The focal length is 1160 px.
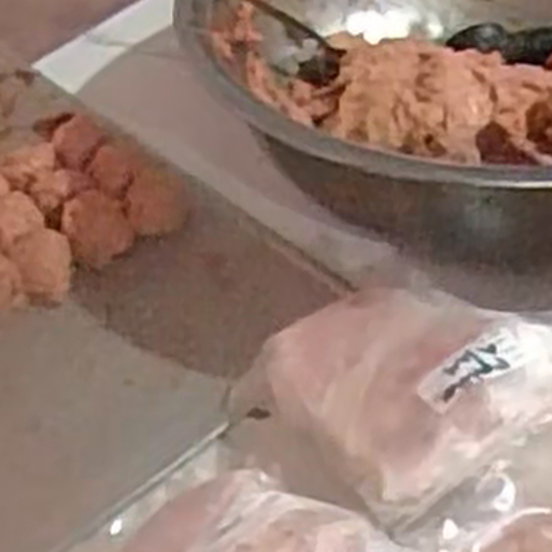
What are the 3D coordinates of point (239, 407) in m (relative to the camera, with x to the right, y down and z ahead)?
(-0.020, 0.071, 0.645)

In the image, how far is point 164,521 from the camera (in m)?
0.538

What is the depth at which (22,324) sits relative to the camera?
0.718 meters

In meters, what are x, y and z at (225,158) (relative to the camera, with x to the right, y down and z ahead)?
(-0.035, -0.083, 0.815)

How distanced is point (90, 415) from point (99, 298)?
0.098m

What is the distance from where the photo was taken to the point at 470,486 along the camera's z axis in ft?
1.487

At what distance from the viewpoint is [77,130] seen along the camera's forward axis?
0.812m

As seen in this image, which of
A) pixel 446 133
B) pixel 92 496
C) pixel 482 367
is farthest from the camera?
pixel 446 133

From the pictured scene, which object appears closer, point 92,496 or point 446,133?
point 92,496

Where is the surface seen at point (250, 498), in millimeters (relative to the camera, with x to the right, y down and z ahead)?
(-11, 93, 502)

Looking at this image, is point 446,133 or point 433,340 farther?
point 446,133

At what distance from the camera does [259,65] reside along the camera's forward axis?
2.689 ft

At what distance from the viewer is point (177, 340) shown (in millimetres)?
696

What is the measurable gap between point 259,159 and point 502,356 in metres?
0.339

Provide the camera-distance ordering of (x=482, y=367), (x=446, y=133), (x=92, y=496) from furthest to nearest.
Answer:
(x=446, y=133)
(x=92, y=496)
(x=482, y=367)

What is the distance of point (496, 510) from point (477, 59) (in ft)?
1.422

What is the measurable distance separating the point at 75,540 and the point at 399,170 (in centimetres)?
24.8

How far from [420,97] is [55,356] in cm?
28.5

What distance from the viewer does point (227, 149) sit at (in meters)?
0.818

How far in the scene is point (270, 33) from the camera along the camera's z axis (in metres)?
0.834

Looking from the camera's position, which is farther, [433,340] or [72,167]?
[72,167]

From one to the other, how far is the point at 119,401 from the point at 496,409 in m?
0.251

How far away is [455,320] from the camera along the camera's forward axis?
1.804ft
